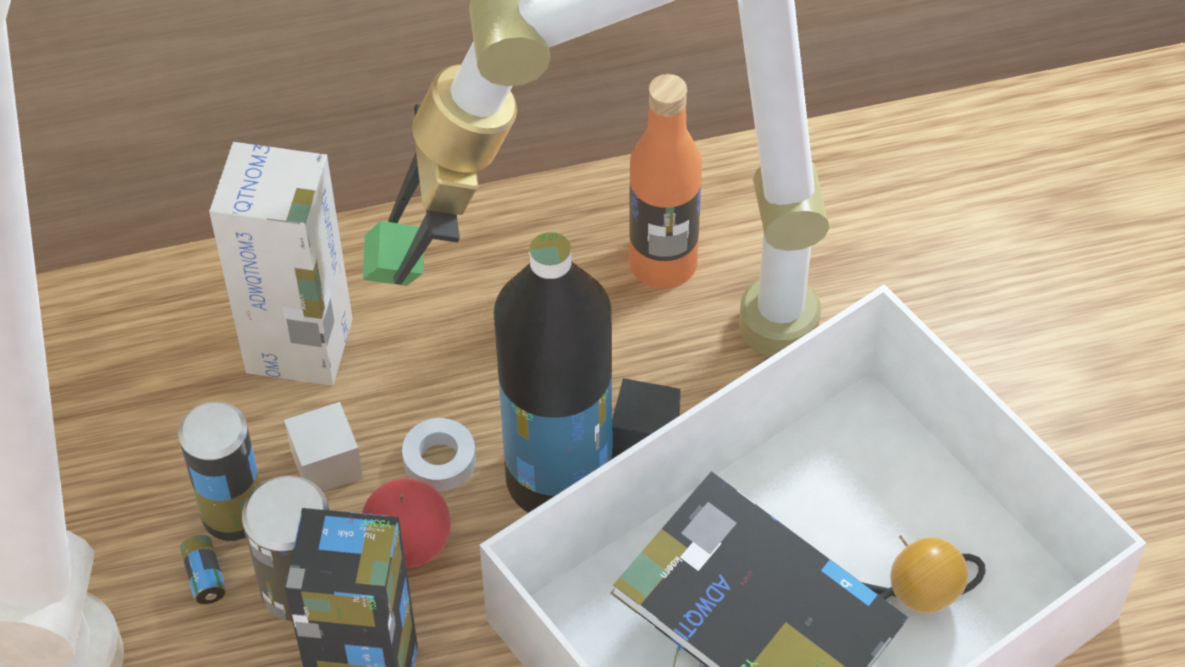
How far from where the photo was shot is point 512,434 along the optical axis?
187.9 centimetres

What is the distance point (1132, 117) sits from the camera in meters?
2.195

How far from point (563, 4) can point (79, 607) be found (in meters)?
0.574

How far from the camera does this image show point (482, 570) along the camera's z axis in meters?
1.837

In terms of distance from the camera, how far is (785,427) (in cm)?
200.1

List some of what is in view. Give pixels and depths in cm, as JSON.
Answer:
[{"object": "book", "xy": [752, 590], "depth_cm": 182.5}, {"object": "bottle", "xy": [553, 373], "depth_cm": 178.0}]

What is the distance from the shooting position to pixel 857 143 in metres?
2.180

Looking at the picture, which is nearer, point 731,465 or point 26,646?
point 26,646

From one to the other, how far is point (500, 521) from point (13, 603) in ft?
1.332

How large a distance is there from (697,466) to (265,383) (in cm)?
37.8

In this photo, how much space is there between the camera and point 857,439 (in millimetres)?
1996

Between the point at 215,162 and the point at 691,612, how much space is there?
655 millimetres

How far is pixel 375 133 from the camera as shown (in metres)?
2.186

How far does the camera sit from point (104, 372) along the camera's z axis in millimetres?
2044

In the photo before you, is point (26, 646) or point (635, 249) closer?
point (26, 646)

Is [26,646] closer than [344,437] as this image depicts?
Yes

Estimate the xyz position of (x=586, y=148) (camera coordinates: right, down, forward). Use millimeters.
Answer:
(-5, -175, 2279)

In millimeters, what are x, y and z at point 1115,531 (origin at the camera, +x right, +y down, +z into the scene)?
(396, 150, 1824)
